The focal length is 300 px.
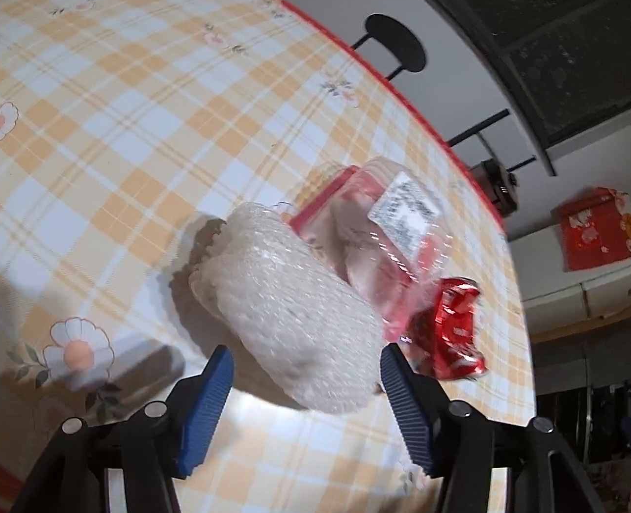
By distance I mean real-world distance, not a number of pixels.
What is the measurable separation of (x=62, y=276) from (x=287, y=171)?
0.595 feet

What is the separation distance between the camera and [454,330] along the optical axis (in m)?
0.27

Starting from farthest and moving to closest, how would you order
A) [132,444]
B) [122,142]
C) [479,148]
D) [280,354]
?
[479,148]
[122,142]
[280,354]
[132,444]

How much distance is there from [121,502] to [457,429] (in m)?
0.16

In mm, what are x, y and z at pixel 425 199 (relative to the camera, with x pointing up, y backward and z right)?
(50, -248, 95)

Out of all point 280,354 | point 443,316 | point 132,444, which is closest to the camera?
point 132,444

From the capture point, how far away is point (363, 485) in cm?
18.1

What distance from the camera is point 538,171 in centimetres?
131.4

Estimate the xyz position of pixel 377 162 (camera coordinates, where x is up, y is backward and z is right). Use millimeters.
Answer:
(79, -241, 51)

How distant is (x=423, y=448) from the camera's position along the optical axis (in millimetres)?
67

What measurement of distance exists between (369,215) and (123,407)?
18.9 centimetres

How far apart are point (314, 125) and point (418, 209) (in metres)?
0.13

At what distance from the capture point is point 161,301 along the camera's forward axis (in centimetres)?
14.9

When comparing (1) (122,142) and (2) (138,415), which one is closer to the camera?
(2) (138,415)

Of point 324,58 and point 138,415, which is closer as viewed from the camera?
point 138,415

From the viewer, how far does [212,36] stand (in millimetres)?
245

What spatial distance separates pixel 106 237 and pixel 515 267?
1.94m

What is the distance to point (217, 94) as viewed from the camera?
22.2cm

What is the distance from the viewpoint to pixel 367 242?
20.9 centimetres

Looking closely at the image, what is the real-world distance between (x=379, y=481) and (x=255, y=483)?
0.368ft

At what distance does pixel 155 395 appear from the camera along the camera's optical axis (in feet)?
0.42

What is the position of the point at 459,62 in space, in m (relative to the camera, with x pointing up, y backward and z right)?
(0.835, -0.986, 0.610)

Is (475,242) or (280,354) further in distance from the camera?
(475,242)
